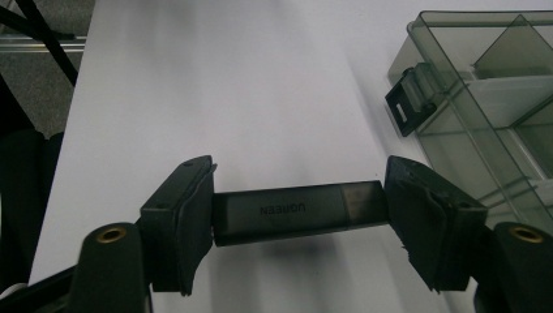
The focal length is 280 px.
[request] How far does the white counter seen at (228,98) sit from the USB stick seen at (296,213), in m? Return JSON.
[reply] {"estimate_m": 0.091}
[request] Can I get the width of the USB stick seen at (296,213), in m? Return JSON.
[reply] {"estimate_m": 0.015}
[request] How long do you think the USB stick seen at (296,213) is, in m? Return JSON.
[reply] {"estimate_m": 0.054}
[request] I'm trying to tell which is farther from the camera, the USB stick seen at (296,213) or the white counter seen at (228,98). Return JSON.
[reply] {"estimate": "white counter"}
